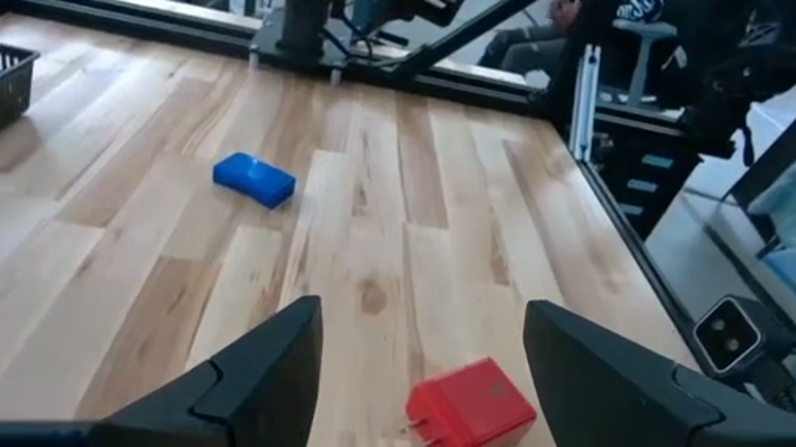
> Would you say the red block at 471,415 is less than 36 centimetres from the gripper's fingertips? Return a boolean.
True
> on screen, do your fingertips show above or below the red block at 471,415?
Above
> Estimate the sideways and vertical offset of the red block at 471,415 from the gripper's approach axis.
3.9 centimetres right and 12.3 centimetres down
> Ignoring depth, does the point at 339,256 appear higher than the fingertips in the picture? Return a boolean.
True
